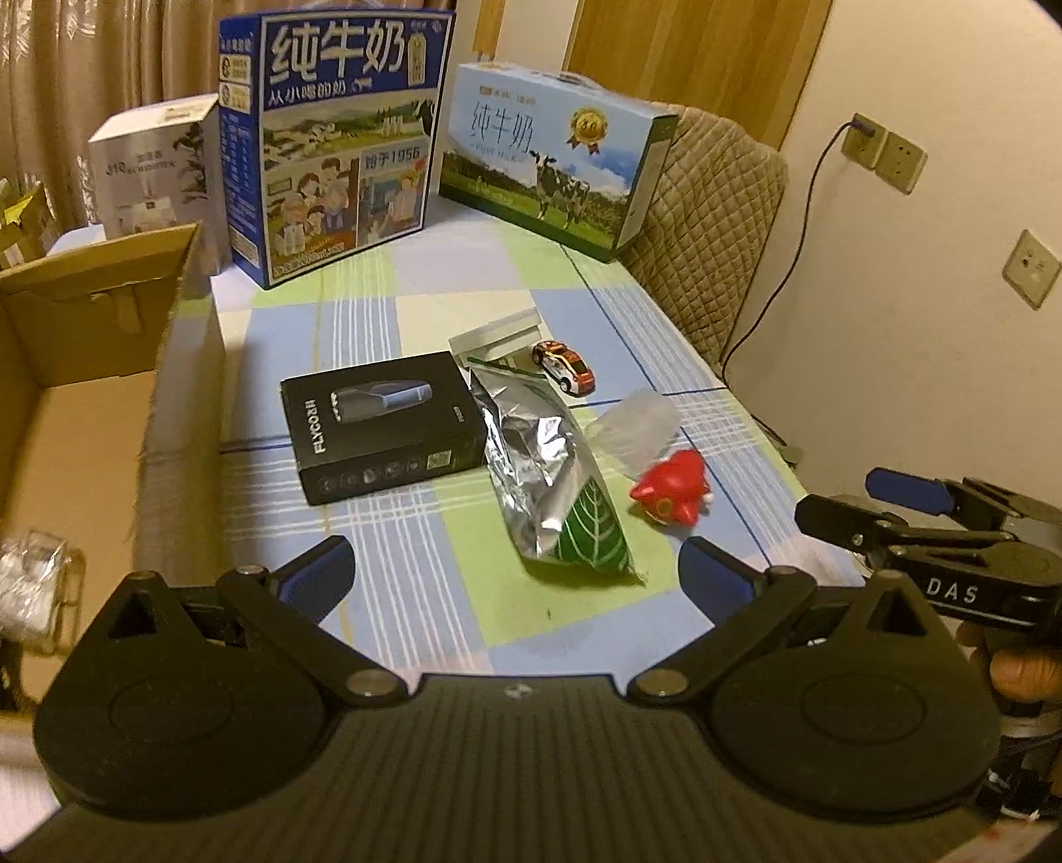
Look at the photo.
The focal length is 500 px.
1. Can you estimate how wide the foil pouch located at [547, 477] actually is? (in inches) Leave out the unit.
2.7
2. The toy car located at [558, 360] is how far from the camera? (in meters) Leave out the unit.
0.426
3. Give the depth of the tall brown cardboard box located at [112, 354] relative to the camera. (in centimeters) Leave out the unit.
31.5
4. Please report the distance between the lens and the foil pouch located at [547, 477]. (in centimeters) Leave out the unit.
31.2
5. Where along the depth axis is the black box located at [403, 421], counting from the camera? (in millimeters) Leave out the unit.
314
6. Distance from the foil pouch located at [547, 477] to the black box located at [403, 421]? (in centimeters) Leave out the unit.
9.9
